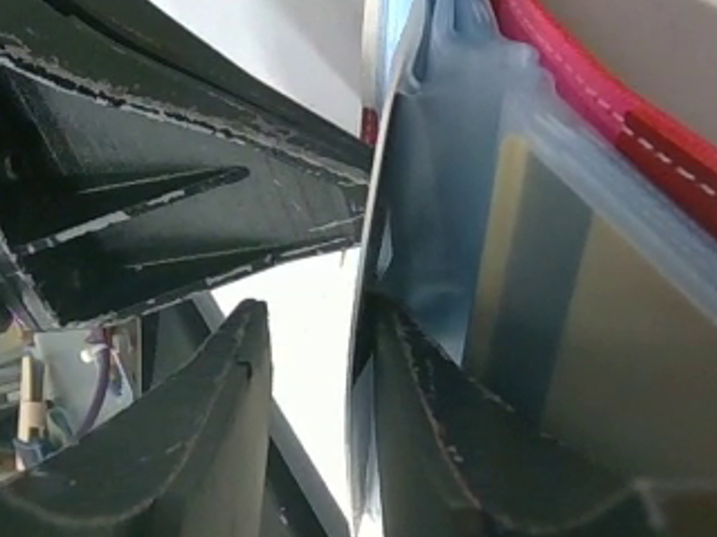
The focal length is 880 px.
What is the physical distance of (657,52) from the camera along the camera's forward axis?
0.127 meters

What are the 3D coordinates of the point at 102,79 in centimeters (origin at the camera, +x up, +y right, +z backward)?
(3.4, -4.6, -15.5)

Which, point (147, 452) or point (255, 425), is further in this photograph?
point (255, 425)

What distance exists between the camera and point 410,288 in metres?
0.138

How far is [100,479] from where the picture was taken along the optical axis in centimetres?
7.5

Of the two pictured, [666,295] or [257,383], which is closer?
[666,295]

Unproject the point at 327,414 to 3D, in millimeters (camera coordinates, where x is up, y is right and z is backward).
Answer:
(-43, -9, -263)

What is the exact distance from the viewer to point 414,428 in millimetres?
99

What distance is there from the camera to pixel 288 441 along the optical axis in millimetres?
298

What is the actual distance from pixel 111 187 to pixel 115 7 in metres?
0.036

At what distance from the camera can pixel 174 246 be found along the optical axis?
189mm

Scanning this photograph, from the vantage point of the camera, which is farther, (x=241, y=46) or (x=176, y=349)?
(x=176, y=349)

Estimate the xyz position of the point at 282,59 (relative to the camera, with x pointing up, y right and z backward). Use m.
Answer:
(0.058, -0.021, -0.242)

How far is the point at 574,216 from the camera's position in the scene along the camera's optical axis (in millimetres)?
102

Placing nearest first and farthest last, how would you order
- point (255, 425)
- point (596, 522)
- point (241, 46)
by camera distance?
1. point (596, 522)
2. point (255, 425)
3. point (241, 46)

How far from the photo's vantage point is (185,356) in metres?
0.380

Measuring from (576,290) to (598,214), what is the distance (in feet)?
0.036

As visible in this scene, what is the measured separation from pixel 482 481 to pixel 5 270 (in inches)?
5.24

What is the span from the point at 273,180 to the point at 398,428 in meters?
0.077

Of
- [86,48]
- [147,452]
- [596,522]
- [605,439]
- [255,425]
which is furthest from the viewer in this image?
[86,48]

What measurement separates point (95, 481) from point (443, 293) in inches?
2.77

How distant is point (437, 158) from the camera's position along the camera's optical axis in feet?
0.420
